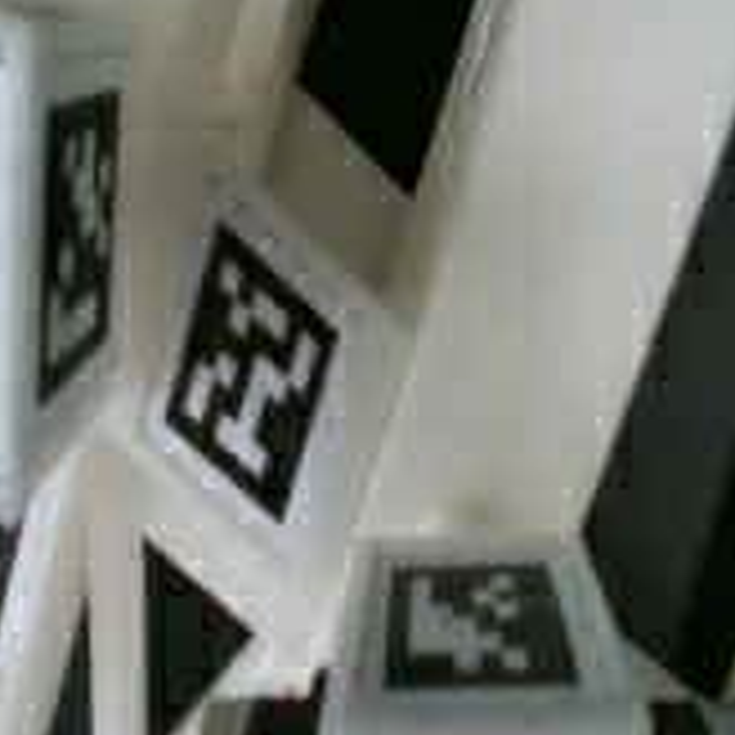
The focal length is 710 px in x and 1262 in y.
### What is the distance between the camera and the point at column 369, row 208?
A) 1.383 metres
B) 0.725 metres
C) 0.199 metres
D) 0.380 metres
C

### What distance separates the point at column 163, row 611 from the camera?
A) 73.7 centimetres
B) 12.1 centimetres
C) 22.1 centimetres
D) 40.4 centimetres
C

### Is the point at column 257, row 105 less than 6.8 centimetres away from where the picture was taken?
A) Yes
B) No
B

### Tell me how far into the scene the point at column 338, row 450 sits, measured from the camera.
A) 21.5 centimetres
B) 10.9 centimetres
B

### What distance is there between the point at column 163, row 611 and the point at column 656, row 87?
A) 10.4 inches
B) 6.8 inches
B

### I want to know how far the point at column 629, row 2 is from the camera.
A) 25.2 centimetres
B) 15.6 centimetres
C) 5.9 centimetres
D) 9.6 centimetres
D

